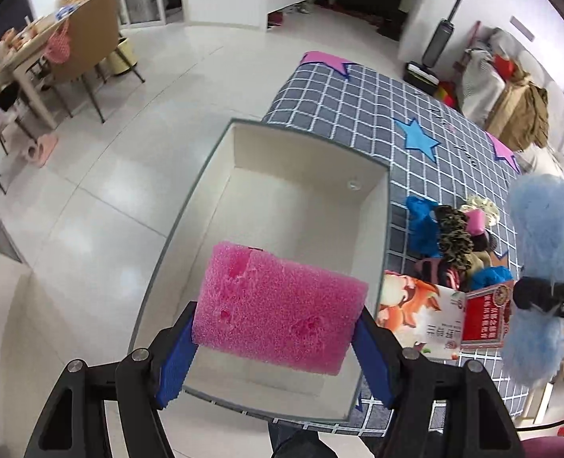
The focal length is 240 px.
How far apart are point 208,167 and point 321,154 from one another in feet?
0.462

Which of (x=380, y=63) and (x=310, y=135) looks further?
(x=380, y=63)

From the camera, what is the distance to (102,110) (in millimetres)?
1163

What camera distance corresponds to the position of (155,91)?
1245mm

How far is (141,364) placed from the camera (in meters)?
0.063

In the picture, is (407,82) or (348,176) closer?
(348,176)

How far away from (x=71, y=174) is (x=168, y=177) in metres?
0.662

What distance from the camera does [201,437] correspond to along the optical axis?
0.620 meters

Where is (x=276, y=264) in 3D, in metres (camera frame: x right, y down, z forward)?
(-0.002, 0.015, 0.099)

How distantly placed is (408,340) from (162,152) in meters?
1.207

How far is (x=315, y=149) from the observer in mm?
294

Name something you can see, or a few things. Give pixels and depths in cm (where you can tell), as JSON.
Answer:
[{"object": "grey checked tablecloth", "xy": [360, 103], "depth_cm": 46.4}, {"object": "light-blue cloth", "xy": [542, 242]}, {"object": "white open box", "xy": [240, 162], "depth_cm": 34.9}, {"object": "pink sponge block", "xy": [280, 305], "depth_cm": 9.6}, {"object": "printed cardboard carton", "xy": [439, 317], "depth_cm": 23.6}]

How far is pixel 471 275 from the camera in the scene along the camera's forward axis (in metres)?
0.295

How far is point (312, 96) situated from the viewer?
0.446 metres

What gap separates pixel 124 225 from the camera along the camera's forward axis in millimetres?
894

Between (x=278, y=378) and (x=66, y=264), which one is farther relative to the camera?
(x=66, y=264)

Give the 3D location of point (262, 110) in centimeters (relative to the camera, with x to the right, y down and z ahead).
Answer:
(-10.2, -64.6, 121.9)

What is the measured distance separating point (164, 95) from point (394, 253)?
1536 mm
